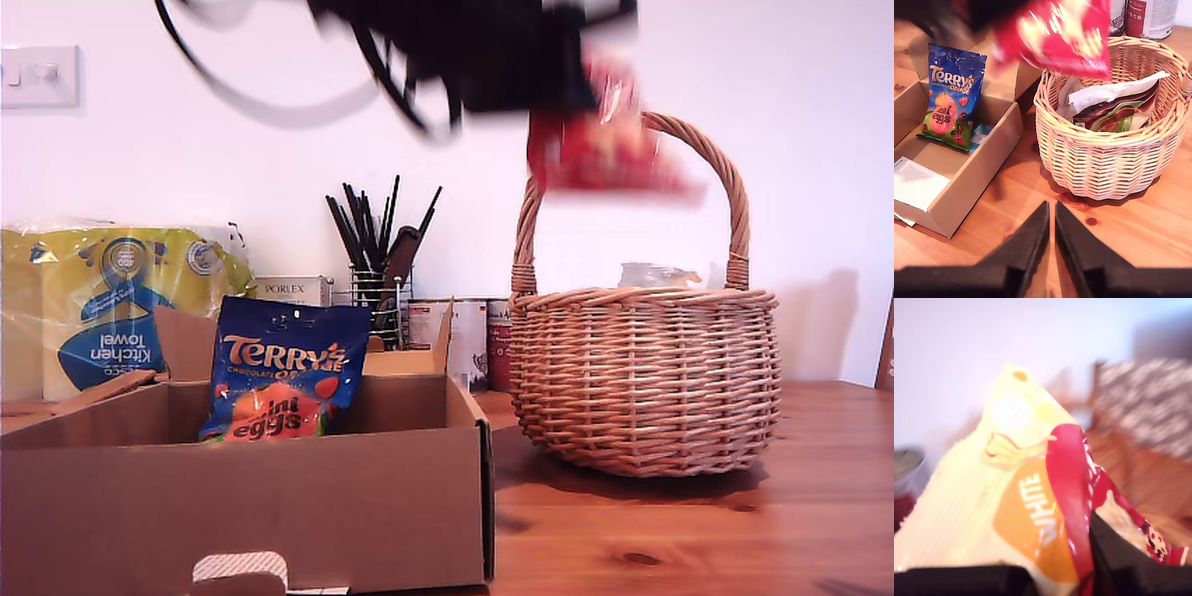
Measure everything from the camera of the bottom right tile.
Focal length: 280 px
what depth is the spot at pixel x=1176, y=372 at
Its depth is about 51 cm.
At what distance from the camera does the spot at pixel x=914, y=417 appear?
It's about 51 cm away.
I'm trying to figure out how much farther back the spot at pixel x=905, y=393 is than the spot at pixel x=1106, y=576. Any idea?
It's 41 cm deeper.
Q: distance between the patterned cushion seen at x=1167, y=403 and the spot at pixel x=1119, y=477?
Looks like 17 cm.
